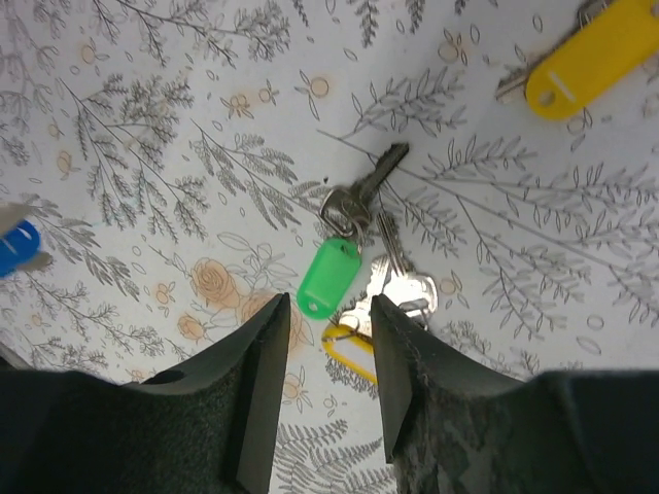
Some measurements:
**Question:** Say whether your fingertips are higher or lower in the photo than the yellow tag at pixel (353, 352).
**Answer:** higher

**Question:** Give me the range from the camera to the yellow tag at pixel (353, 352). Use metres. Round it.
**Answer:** 0.21

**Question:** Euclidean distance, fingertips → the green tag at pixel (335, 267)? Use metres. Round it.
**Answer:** 0.05

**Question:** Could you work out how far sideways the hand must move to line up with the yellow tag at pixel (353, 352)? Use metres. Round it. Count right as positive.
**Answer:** 0.01

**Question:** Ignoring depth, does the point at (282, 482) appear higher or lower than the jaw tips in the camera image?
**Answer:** lower

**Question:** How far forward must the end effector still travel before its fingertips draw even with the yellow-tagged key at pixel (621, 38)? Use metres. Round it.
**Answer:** 0.06

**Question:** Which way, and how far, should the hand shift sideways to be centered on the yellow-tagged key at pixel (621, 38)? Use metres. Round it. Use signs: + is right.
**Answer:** 0.10

